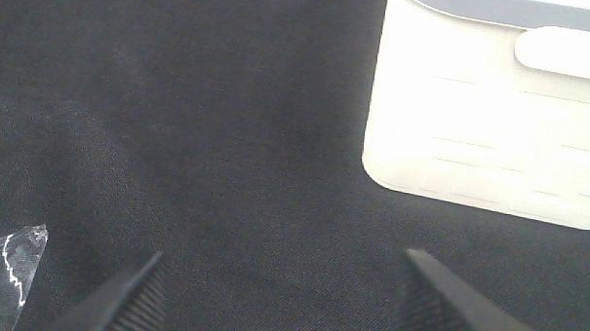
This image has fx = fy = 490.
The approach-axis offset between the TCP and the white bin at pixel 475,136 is 23.6 centimetres.
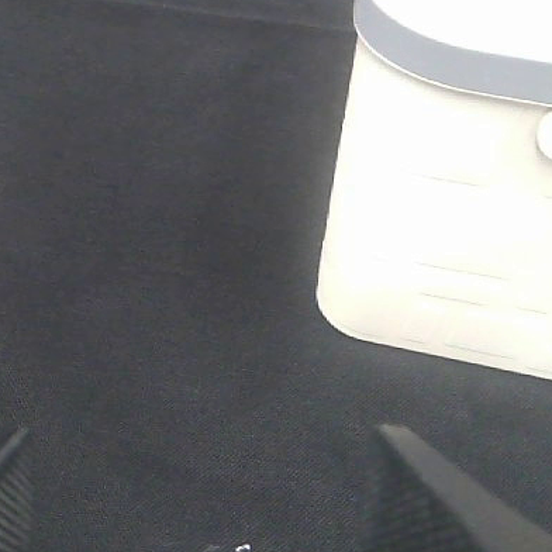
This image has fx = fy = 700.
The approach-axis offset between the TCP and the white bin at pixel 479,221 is 22.3 centimetres.
